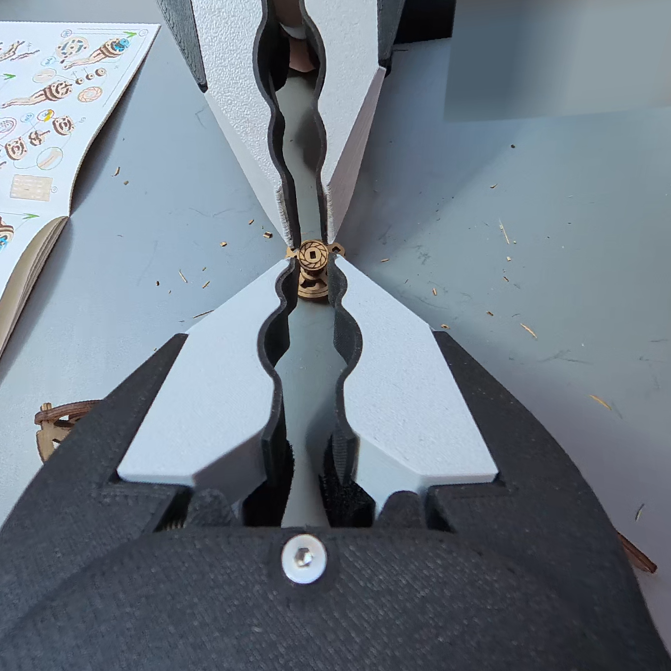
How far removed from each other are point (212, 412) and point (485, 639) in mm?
53

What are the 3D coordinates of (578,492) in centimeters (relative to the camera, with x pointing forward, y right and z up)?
(6.7, 3.9, -2.5)

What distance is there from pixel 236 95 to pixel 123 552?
0.448ft

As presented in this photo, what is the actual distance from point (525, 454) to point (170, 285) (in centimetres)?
15.8

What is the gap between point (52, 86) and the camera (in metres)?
0.211

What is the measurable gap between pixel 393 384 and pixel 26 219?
0.676 feet

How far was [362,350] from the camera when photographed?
0.091m

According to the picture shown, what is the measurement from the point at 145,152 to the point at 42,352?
0.385 ft

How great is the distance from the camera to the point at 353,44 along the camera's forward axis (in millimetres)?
120

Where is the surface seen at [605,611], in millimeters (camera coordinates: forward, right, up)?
(55, 34, -35)

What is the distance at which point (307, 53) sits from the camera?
175mm

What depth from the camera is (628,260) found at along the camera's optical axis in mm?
167

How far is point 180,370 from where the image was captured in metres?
0.085

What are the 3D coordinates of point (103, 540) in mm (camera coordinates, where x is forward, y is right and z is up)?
(58, -35, -30)

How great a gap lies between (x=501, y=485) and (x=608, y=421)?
4.36 inches

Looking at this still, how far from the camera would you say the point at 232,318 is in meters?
0.100

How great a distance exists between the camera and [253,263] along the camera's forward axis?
0.176m

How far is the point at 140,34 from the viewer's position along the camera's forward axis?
22.5 centimetres
